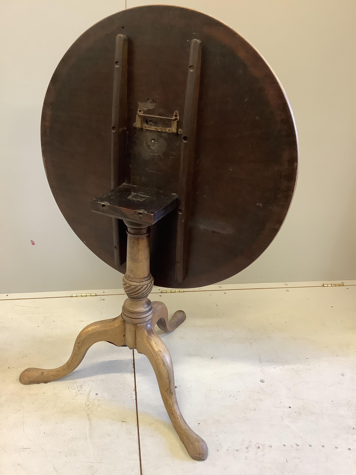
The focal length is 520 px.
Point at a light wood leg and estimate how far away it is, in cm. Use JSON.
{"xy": [168, 388], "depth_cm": 154.9}
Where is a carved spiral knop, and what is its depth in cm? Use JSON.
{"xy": [137, 288], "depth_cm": 152.5}
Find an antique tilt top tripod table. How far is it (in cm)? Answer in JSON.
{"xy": [166, 168], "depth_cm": 142.2}
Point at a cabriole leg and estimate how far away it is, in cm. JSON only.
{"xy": [79, 350], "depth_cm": 164.8}
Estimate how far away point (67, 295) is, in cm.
215.0
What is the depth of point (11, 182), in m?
1.97
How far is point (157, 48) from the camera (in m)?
1.32
